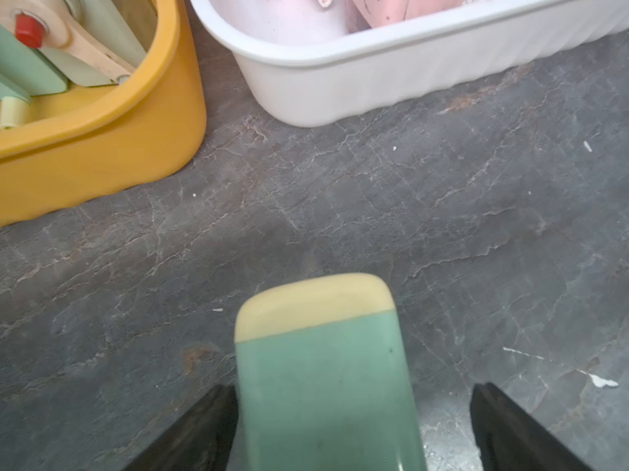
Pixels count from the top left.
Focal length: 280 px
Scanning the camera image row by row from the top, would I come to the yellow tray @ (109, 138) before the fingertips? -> Yes
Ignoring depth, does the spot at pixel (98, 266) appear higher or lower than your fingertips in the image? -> Higher
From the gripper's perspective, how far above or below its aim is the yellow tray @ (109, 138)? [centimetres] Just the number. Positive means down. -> -7.0
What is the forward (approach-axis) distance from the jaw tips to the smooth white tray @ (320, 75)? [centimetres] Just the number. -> 9.6
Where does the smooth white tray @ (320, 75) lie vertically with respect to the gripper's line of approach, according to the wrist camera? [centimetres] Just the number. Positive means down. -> -9.4
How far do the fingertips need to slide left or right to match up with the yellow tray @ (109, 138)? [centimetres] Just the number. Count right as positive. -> -10.9
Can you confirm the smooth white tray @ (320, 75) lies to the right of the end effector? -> No
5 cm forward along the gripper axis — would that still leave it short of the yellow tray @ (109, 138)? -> Yes
